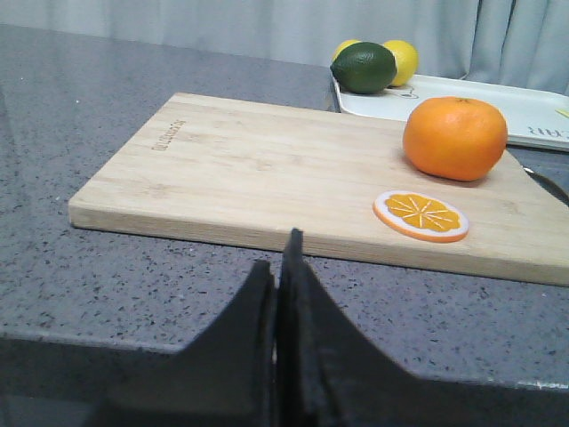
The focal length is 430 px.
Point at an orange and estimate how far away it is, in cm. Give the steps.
Position in the image: (455, 137)
Edge pixels: (446, 177), (463, 97)
Size in pixels = sqrt((463 - 446)^2 + (177 - 97)^2) = 82 px
Actual size: about 6.2 cm
Distance = focal length * actual size / size in pixels = 430 * 6.2 / 82 = 32.5 cm
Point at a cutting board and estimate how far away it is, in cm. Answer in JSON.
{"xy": [216, 171], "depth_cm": 30.6}
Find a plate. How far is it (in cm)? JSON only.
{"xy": [536, 124], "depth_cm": 57.0}
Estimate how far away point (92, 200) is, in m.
0.253
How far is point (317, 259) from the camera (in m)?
0.254
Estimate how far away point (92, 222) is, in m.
0.252
